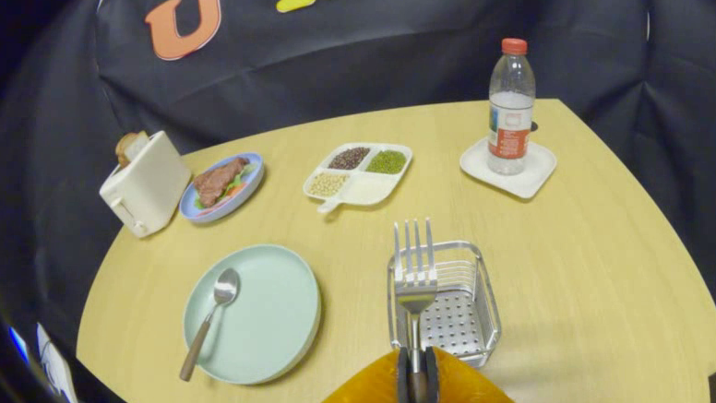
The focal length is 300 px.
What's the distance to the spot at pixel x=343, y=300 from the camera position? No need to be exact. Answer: About 31 cm
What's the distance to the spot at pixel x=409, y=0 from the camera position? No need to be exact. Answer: About 60 cm
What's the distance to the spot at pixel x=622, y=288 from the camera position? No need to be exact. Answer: About 21 cm
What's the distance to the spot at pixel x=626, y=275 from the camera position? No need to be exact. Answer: About 22 cm
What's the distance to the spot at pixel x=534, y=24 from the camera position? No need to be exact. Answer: About 56 cm
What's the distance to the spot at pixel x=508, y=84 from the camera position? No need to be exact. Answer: About 31 cm
